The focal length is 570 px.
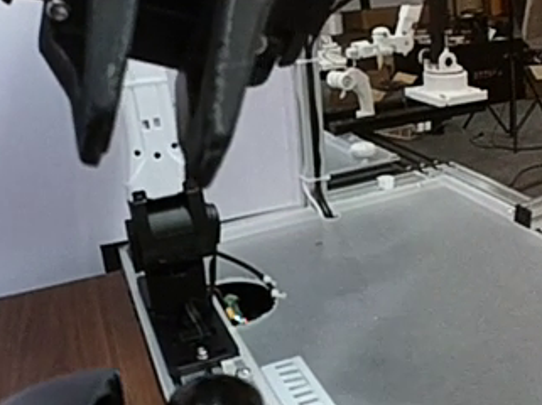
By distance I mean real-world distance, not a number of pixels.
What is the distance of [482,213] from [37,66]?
0.629 meters

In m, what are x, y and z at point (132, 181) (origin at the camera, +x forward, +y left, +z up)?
(0.498, 0.124, 0.019)

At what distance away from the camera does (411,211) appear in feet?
2.606

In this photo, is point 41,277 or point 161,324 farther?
point 41,277

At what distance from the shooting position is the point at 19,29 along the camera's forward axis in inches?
24.91

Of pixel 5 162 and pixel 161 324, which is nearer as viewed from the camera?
pixel 161 324

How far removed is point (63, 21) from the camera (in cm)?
13.5

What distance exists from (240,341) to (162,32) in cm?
43.4

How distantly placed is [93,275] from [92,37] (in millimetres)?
721

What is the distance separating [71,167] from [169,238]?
0.279 metres

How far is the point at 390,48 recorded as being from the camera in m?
1.258

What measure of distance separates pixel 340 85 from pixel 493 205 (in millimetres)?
543

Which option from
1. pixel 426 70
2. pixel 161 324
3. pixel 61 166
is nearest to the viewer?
pixel 161 324

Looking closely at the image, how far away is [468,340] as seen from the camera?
1.674ft

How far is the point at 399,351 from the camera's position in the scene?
508 millimetres

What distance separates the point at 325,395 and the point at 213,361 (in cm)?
11.3

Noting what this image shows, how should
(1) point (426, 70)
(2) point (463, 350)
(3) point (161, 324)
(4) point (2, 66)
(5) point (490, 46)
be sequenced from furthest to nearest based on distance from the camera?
(5) point (490, 46) > (1) point (426, 70) > (4) point (2, 66) > (3) point (161, 324) > (2) point (463, 350)

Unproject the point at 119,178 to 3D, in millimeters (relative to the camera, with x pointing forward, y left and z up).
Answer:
(739, 203, 33)

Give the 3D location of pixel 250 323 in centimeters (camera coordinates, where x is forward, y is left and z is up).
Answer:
(57.9, 2.0, -12.5)

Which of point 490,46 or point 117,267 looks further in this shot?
point 490,46

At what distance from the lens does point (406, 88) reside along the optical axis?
134.0 centimetres

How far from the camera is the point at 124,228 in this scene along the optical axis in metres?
0.765

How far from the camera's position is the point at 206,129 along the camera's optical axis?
0.330 ft
